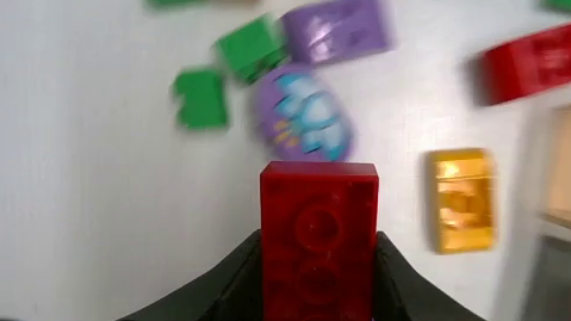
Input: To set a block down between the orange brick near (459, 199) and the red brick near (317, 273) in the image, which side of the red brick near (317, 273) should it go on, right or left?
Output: right
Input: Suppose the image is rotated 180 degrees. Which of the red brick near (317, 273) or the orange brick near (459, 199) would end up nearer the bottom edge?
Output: the orange brick
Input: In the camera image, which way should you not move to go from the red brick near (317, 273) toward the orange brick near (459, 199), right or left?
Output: left
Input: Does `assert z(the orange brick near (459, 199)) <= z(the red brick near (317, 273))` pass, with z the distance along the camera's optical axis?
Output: no
